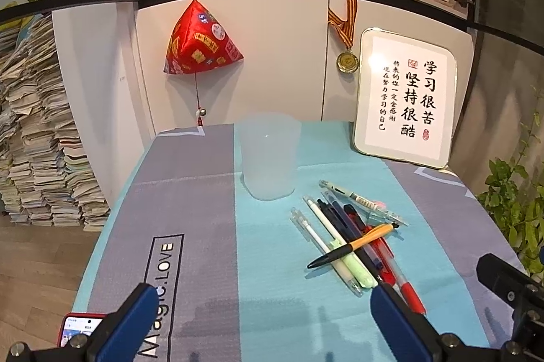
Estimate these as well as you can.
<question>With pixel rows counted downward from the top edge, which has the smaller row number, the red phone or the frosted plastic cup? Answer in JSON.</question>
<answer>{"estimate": "the frosted plastic cup"}</answer>
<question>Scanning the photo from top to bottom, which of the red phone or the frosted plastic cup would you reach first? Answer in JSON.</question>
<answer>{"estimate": "the frosted plastic cup"}</answer>
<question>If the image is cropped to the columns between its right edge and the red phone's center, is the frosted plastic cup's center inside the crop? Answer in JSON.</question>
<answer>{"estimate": "yes"}</answer>
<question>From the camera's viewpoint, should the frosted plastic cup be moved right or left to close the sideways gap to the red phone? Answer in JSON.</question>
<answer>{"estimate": "left"}</answer>
